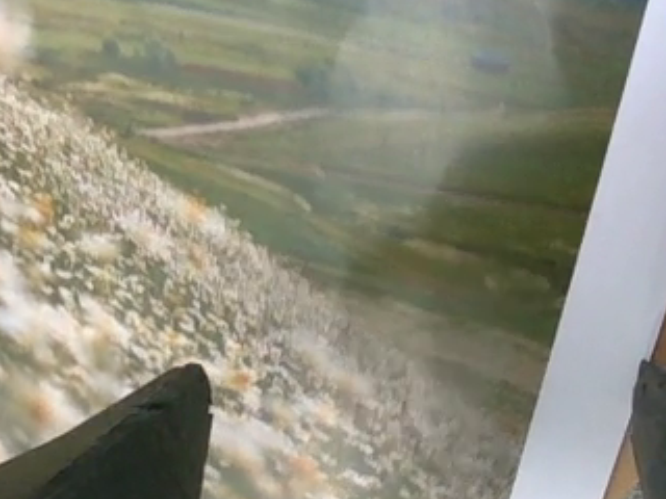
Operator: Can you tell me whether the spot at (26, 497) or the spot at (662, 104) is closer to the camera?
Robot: The spot at (26, 497).
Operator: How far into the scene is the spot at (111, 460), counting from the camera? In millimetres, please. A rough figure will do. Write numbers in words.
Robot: One hundred seven millimetres.
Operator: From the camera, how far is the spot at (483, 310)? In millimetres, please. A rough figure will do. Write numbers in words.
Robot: One hundred sixty millimetres.
